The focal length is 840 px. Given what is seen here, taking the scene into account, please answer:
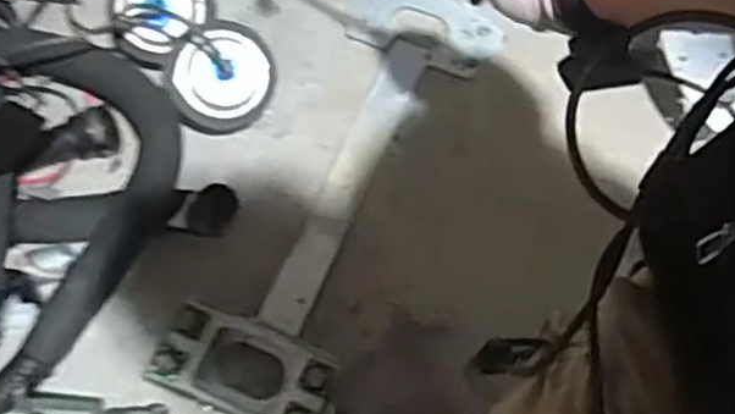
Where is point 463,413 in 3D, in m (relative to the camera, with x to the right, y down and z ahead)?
(0.104, 0.222, 0.917)

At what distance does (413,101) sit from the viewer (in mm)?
1031

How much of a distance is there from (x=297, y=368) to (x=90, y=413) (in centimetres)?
23.3

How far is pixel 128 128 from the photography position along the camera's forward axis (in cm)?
107.7

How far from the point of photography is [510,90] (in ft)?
3.368

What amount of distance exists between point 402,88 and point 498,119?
0.125m

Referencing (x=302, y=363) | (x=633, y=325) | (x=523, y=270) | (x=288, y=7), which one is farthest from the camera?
(x=288, y=7)

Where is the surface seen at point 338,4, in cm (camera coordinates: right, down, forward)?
(-3.7, -26.4, 109.0)

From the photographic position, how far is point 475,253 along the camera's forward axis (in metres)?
0.996

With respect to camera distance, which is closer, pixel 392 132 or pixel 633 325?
pixel 633 325

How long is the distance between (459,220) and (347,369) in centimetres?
22.2

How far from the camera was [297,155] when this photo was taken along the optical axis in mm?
1021

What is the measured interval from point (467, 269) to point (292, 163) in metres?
0.243

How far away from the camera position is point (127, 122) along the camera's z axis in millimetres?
1075

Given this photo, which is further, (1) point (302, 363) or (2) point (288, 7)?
(2) point (288, 7)

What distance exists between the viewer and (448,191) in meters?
1.015

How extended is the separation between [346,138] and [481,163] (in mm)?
168

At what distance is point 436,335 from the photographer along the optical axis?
0.953 meters

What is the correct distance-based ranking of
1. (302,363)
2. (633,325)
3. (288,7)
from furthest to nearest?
(288,7) > (302,363) > (633,325)

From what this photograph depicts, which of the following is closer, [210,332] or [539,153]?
[210,332]

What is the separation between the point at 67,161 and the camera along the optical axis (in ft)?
3.479

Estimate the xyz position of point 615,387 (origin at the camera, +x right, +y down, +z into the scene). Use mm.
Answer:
(123, 89, 414)

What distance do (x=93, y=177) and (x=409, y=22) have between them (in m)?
0.434
